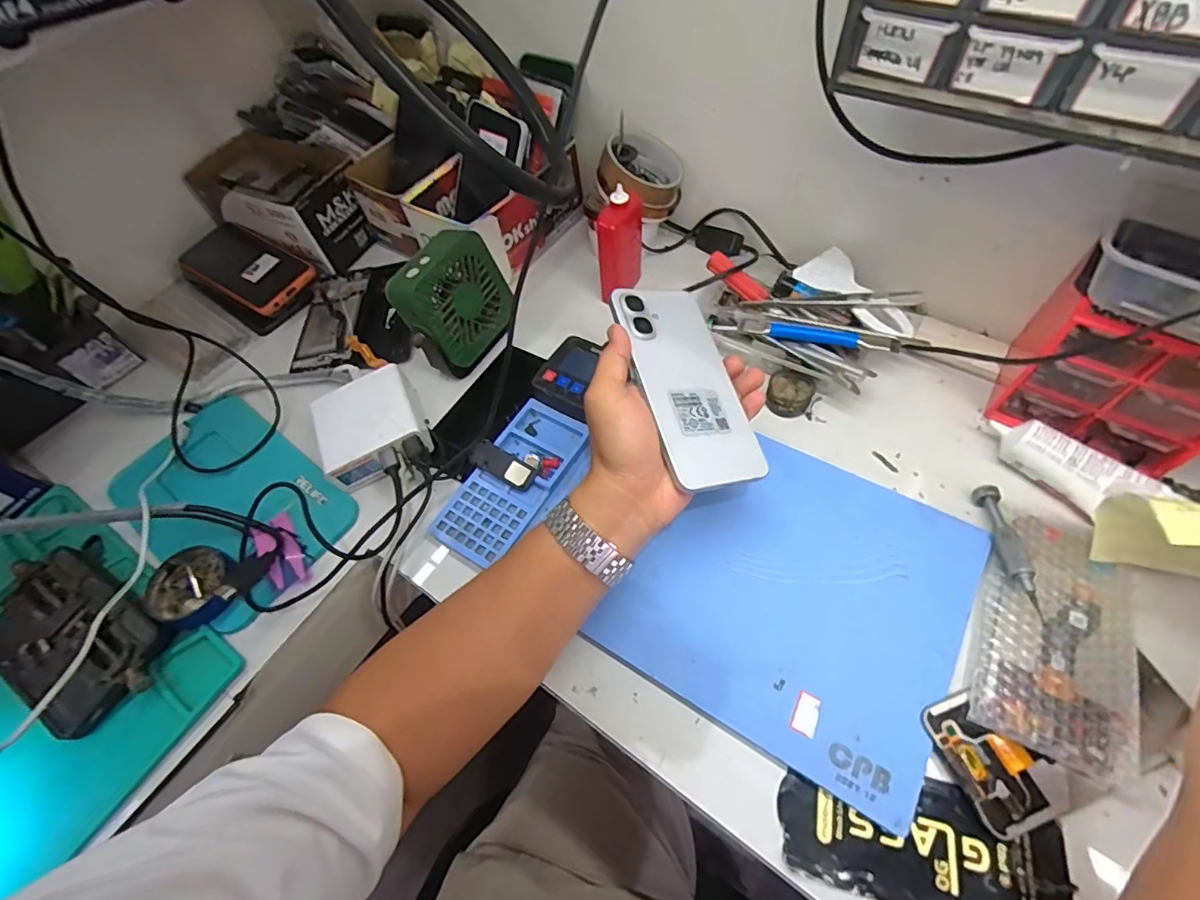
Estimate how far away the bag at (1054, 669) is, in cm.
35.4
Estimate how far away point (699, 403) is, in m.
0.376
